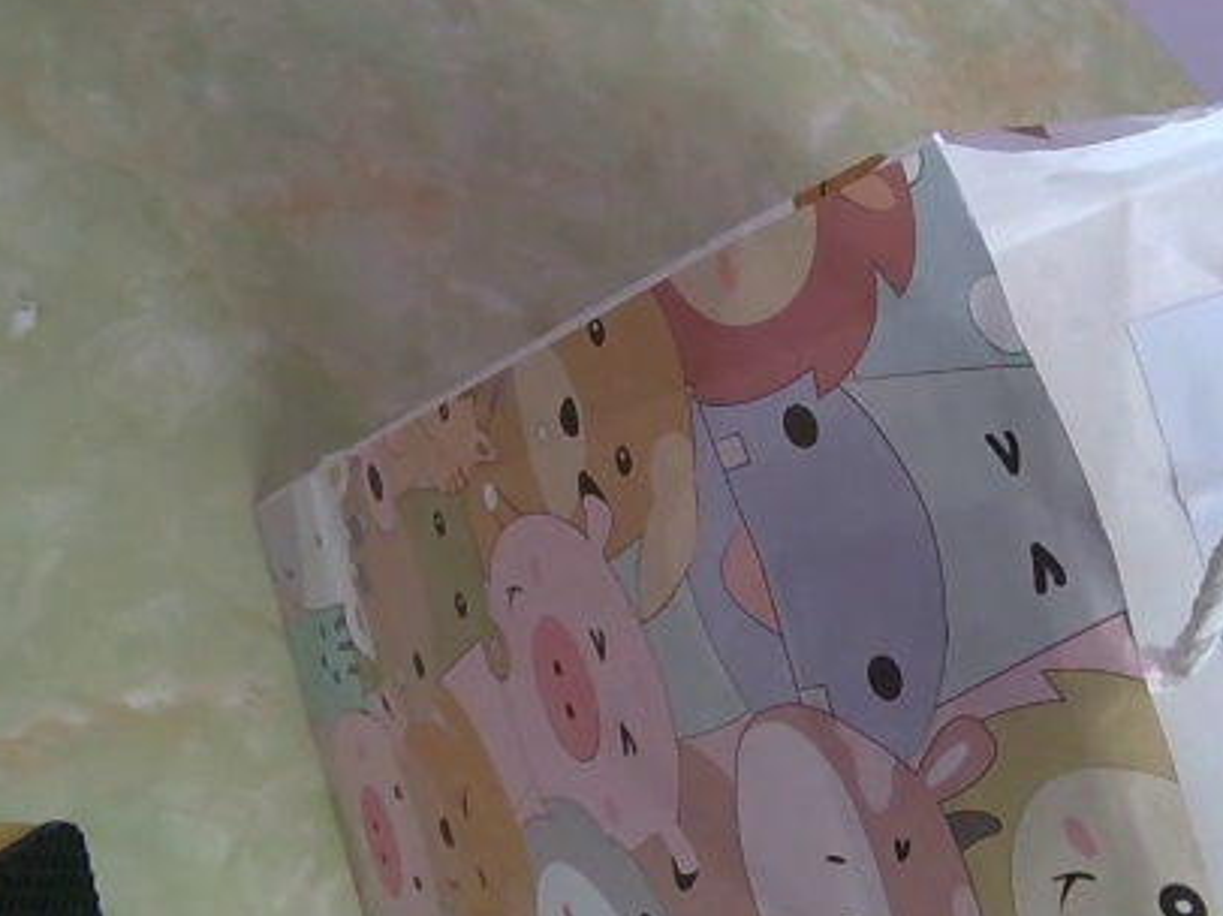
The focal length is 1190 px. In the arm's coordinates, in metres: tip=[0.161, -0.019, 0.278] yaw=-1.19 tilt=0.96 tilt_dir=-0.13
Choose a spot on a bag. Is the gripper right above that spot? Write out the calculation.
Bag: pixel (772, 796)
Where the gripper would land: (74, 790)
Offset right in the image ~ 0.065 m
Offset up in the image ~ 0.002 m
Image right, in the arm's axes = (cos(yaw), sin(yaw)) = (cos(-1.19), sin(-1.19)) = (0.372, -0.928)
Image up, in the arm's axes = (-sin(yaw), cos(yaw)) = (0.928, 0.372)
Move = offset right * image right + offset up * image up = 0.065 * (0.372, -0.928) + 0.002 * (0.928, 0.372) = (0.026, -0.060) m
New position = tip + move = (0.161, -0.019) + (0.026, -0.060) = (0.187, -0.079) m
Distance to move = sqrt(0.026**2 + (-0.060)**2) = 0.065 m
Lined up (within 0.02 m)? 0.065 >= 0.02, so no
